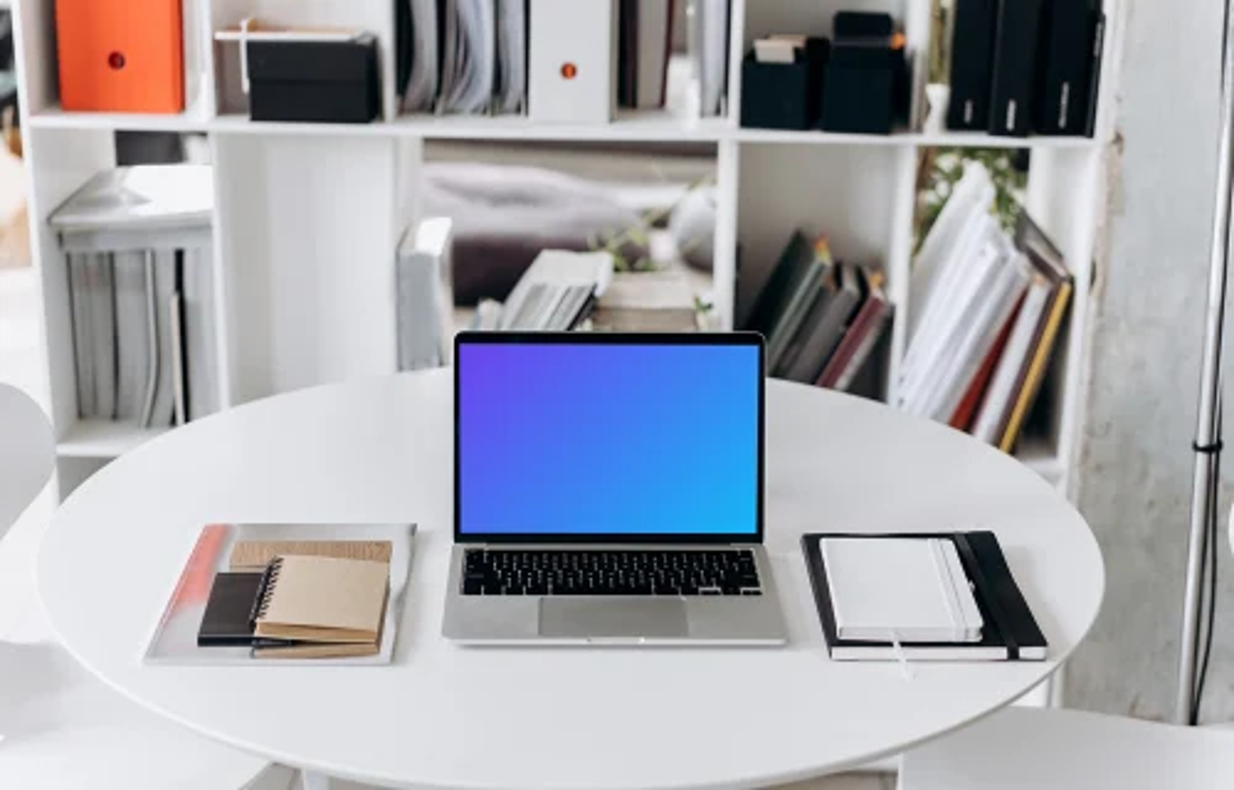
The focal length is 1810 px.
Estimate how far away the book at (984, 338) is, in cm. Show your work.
Edges: (1025, 259), (930, 418)
Physical size ≈ 29.8 cm
Size in pixels = √((1025 - 930)² + (418 - 259)²) = 185 px
Distance from the camera = focal length × physical size / size in pixels = 1810 × 29.8 / 185 = 291.6 cm
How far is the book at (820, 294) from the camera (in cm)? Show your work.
Edges: (839, 264), (776, 375)
Physical size ≈ 21.1 cm
Size in pixels = √((839 - 776)² + (375 - 264)²) = 128 px
Distance from the camera = focal length × physical size / size in pixels = 1810 × 21.1 / 128 = 298.4 cm
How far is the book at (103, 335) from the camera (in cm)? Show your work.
Edges: (103, 253), (107, 418)
Physical size ≈ 27.7 cm
Size in pixels = √((107 - 103)² + (418 - 253)²) = 165 px
Distance from the camera = focal length × physical size / size in pixels = 1810 × 27.7 / 165 = 303.9 cm
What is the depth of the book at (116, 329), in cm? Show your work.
Edges: (141, 251), (143, 426)
Physical size ≈ 29.4 cm
Size in pixels = √((143 - 141)² + (426 - 251)²) = 175 px
Distance from the camera = focal length × physical size / size in pixels = 1810 × 29.4 / 175 = 304.1 cm
